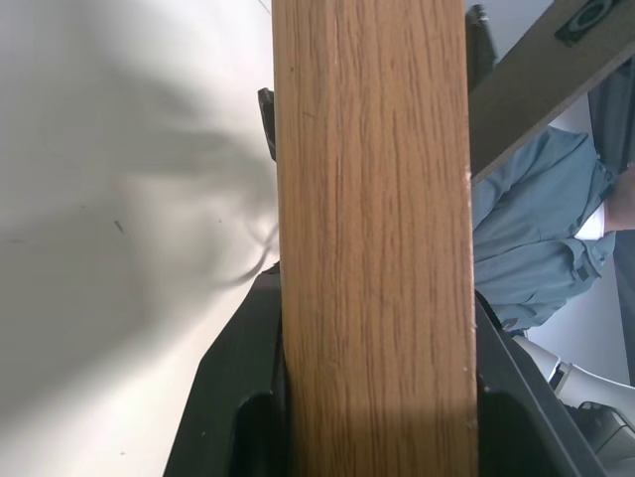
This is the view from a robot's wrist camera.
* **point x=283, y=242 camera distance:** 64 mm
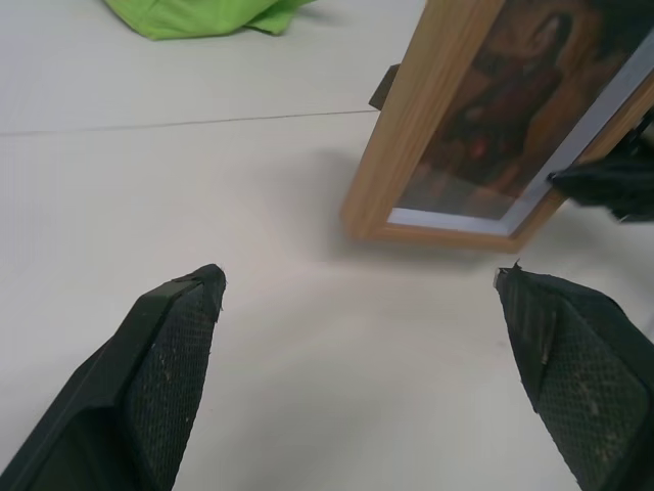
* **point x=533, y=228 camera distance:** 238 mm
